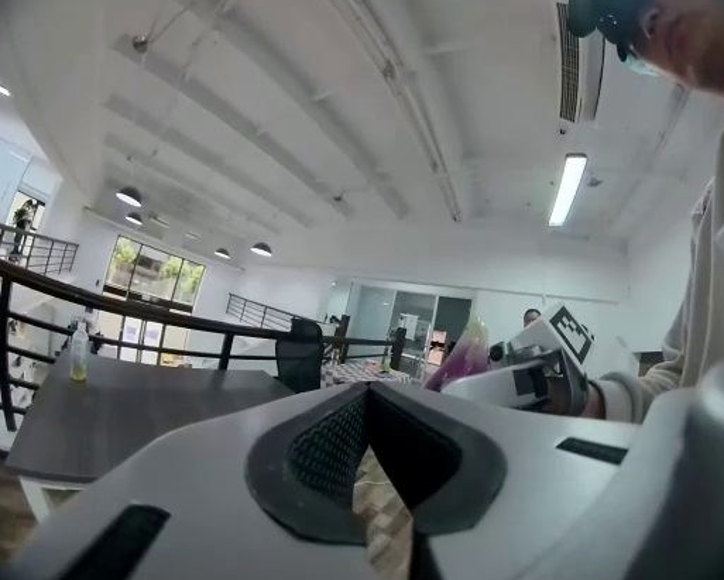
the camera and the spot at (469, 311) less than 2.7 metres apart? Return a boolean.

false

Is the spot at (373, 144) less than 6 metres out from the lens? Return a boolean.

true

I'd like the distance from the camera to the spot at (335, 140). (Unit: meters)

2.56 metres

ok so the spot at (323, 288) and the spot at (436, 273), which one is further away from the camera in this shot

the spot at (323, 288)

Calculate the distance from the spot at (439, 154) to the spot at (373, 144). (Unit: meters)

1.04 metres

Tell me whether the spot at (439, 154) is closer to the camera than the spot at (354, 210). Return a boolean.

true

Calculate the distance from the spot at (323, 288) to the spot at (335, 140). (Unit: meters)

3.53 metres

